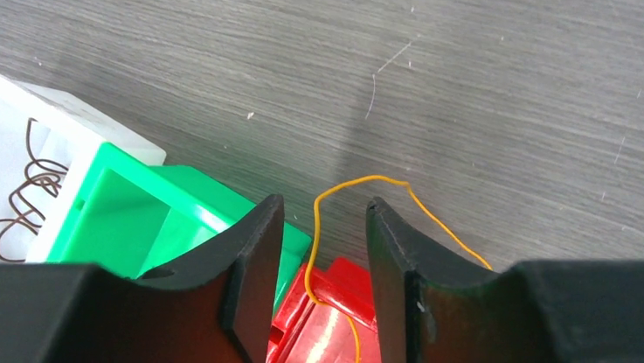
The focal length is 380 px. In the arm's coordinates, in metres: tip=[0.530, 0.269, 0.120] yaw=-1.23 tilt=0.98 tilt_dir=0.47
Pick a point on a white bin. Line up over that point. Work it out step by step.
White bin: at (14, 102)
Spot straight below the gripper: (353, 200)
Offset right in the picture ≈ -0.177 m
Offset up in the picture ≈ 0.054 m
Picture right, in the arm's axes = (cos(yaw), sin(yaw)) = (cos(-1.23), sin(-1.23)) = (0.334, -0.942)
Picture up, in the arm's axes = (-sin(yaw), cos(yaw)) = (0.942, 0.334)
Move = offset right × picture right + offset up × picture up = -0.177 × (0.334, -0.942) + 0.054 × (0.942, 0.334) = (-0.008, 0.185) m
New position = tip + move = (0.530, 0.269) + (-0.008, 0.185) = (0.522, 0.454) m
Length of the move = √((-0.008)² + 0.185²) = 0.185 m
Lined up to begin with (within 0.02 m)? 0.185 ≥ 0.02, so no
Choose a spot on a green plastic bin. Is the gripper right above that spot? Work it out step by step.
Green plastic bin: at (148, 212)
Spot straight below the gripper: (353, 200)
Offset right in the picture ≈ -0.131 m
Offset up in the picture ≈ -0.008 m
Picture right, in the arm's axes = (cos(yaw), sin(yaw)) = (cos(-1.23), sin(-1.23)) = (0.334, -0.942)
Picture up, in the arm's axes = (-sin(yaw), cos(yaw)) = (0.942, 0.334)
Move = offset right × picture right + offset up × picture up = -0.131 × (0.334, -0.942) + (-0.008) × (0.942, 0.334) = (-0.051, 0.121) m
New position = tip + move = (0.530, 0.269) + (-0.051, 0.121) = (0.479, 0.390) m
Length of the move = √((-0.051)² + 0.121²) = 0.131 m
Lined up (within 0.02 m)? 0.131 ≥ 0.02, so no
